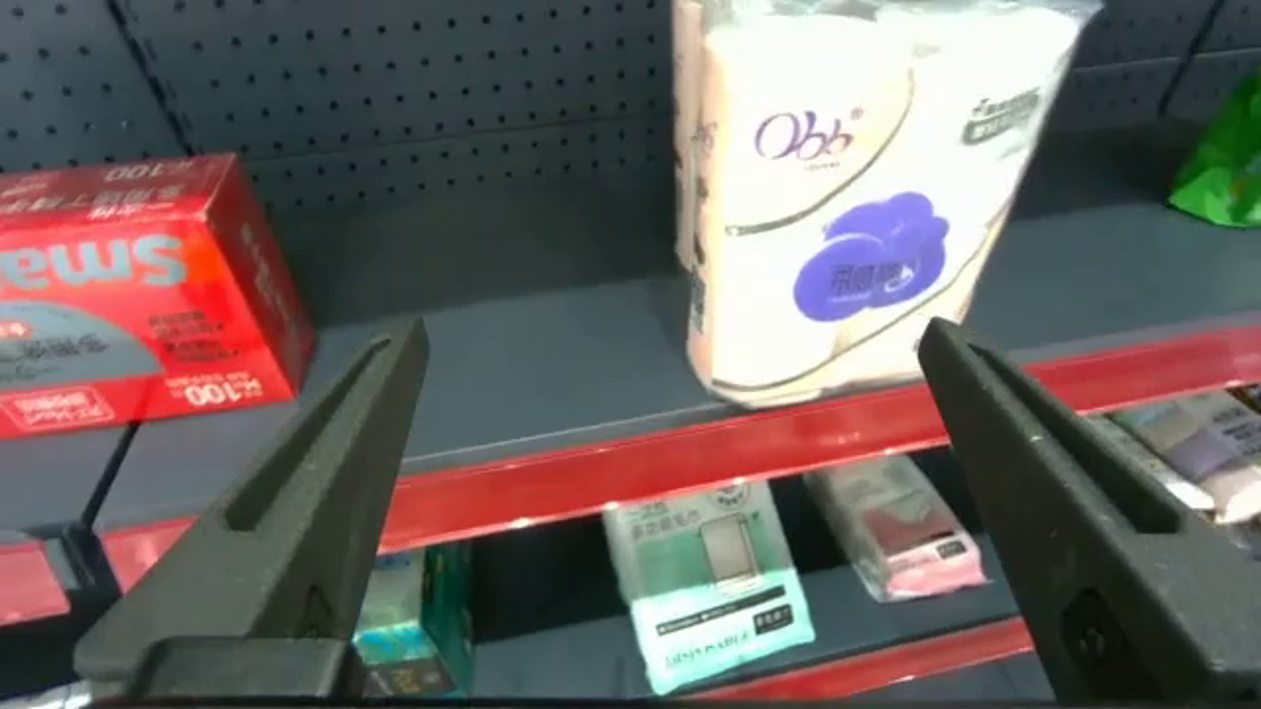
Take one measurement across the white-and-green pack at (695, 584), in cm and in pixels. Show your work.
Physical span ≈ 16.7 cm
Endpoints: (630, 604), (788, 556)
Span in the image = √((788 − 630)² + (604 − 556)²) = 165 px
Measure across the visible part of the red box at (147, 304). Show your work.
Physical span ≈ 13.4 cm
Endpoints: (134, 164), (159, 417)
Span in the image = √((159 − 134)² + (417 − 164)²) = 254 px
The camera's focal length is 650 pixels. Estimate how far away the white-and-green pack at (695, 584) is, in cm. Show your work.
Depth = focal length × physical span ÷ span in the image = 650 × 16.7 ÷ 165 = 65.8 cm
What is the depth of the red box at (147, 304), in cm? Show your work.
Depth = focal length × physical span ÷ span in the image = 650 × 13.4 ÷ 254 = 34.3 cm
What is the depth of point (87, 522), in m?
0.316
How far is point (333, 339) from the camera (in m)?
0.411
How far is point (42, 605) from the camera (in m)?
0.313
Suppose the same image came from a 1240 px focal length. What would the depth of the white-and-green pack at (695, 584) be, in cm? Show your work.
Depth = focal length × physical span ÷ span in the image = 1240 × 16.7 ÷ 165 = 125.5 cm
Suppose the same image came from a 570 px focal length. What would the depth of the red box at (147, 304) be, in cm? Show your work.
Depth = focal length × physical span ÷ span in the image = 570 × 13.4 ÷ 254 = 30.1 cm
